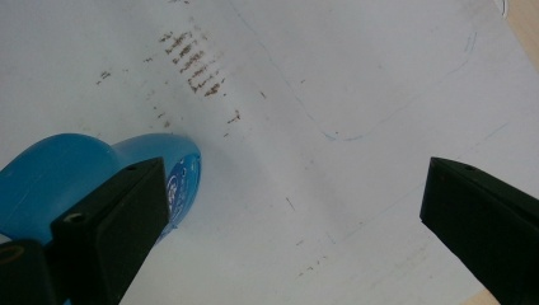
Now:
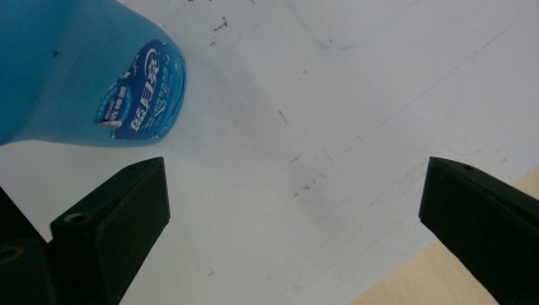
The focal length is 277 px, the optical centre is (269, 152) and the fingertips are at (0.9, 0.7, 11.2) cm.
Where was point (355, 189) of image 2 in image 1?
[357, 271]
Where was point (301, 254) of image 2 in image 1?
out of view
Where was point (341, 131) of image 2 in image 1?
[344, 217]
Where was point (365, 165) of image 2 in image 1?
[367, 249]
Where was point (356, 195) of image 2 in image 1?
[358, 276]
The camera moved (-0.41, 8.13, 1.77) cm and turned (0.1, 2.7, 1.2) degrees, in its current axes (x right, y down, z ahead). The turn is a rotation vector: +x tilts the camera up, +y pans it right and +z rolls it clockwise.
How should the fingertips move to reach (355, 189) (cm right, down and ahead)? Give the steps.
Match in image 1: (357, 271)
Lens distortion: small
Corrected for the turn = (357, 271) rotated by (-0.1, -2.7, -1.2) degrees = (345, 268)
Parallax in y = 268 − 189 = 79 px
Pixels from centre = 268 − 152 = 116 px
Depth = (focal length × move down − pixels from centre × move ahead) / parallax = (277 × 8.13 − 116 × 1.77) / 79 = (2252.01 − 205.32) / 79 = 2046.69 / 79 = 25.9 cm
Right of the camera = (x − centre x) × depth / focal length = (355 − 269) × 25.9 / 277 = 8.0 cm
Down from the camera = (y − centre y) × depth / focal length = (189 − 152) × 25.9 / 277 = 3.5 cm
Offset = (right, down, depth) − fingertips = (8.0, 3.5, 25.9) − (0.9, 0.7, 11.2) = (7.1, 2.8, 14.7) cm
Is that point where the fingertips would close? no
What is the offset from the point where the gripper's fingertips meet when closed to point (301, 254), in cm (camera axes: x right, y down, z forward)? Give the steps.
Match in image 1: out of view, so can't triangulate
Estimated depth ≈ 25.8 cm
Right of the camera ≈ 3.1 cm
Down from the camera ≈ 9.6 cm
Offset = (right, down, depth) − fingertips = (3.1, 9.6, 25.8) − (0.9, 0.7, 11.2) = (2.2, 8.9, 14.6) cm
Is that point where the fingertips would close? no
